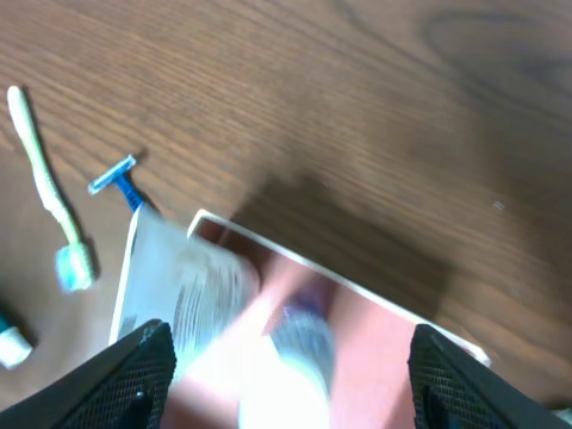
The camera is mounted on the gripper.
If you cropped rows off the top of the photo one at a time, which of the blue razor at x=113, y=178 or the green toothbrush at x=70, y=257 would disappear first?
the blue razor
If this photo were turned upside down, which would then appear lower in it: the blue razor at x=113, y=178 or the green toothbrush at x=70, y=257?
the blue razor
